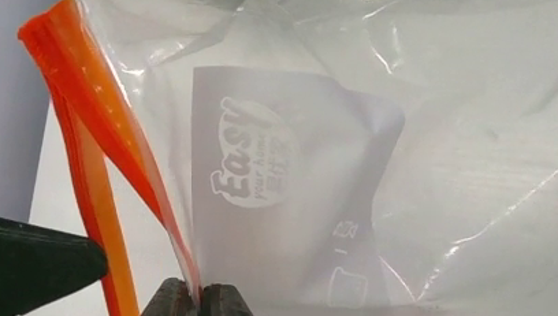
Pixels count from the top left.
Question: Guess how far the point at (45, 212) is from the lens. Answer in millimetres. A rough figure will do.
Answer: 645 millimeters.

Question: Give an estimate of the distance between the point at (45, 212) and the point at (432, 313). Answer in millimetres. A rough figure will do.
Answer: About 461 millimeters.

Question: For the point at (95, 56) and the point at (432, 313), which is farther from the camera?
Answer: I'd go with the point at (432, 313).

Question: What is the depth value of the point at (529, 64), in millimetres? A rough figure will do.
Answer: The camera is 369 millimeters from the point at (529, 64).

